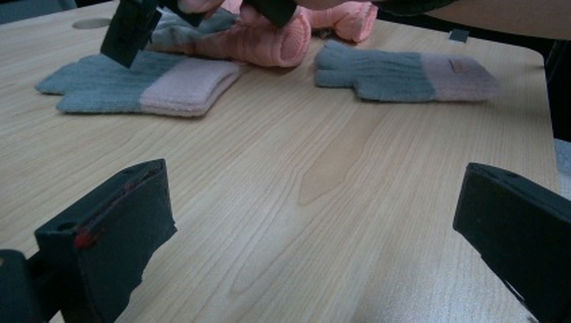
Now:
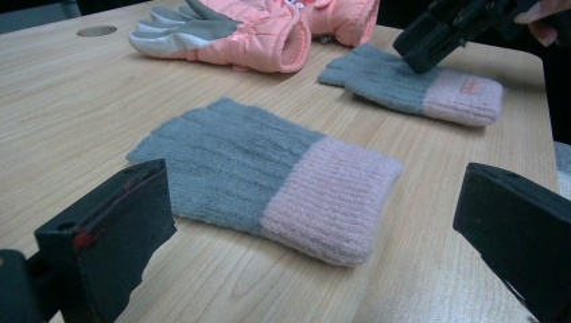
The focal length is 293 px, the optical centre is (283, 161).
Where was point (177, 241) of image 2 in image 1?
[175, 239]
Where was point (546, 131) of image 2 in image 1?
[545, 128]
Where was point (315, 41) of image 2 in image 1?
[315, 35]
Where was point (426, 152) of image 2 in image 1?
[426, 149]
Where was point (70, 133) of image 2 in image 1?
[66, 128]
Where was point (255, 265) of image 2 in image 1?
[254, 262]
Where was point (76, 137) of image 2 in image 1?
[72, 132]
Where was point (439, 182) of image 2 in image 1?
[439, 179]
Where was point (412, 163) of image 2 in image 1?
[412, 159]
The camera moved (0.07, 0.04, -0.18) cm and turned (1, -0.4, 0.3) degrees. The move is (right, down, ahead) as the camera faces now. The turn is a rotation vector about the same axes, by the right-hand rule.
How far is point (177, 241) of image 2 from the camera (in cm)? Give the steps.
In image 1: (175, 239)
Lens distortion: small
With the camera's turn undone = (175, 239) rotated by (-1, 0.4, -0.3) degrees = (177, 245)
Shift in y = 245 - 241 = 4 px, too small to triangulate
Estimated depth ≈ 14.5 cm
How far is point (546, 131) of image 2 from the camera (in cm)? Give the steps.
In image 1: (545, 128)
Lens distortion: small
With the camera's turn undone = (545, 128) rotated by (-1, 0.4, -0.3) degrees = (548, 132)
Shift in x = 548 - 546 = 2 px, too small to triangulate
Estimated depth ≈ 22.7 cm
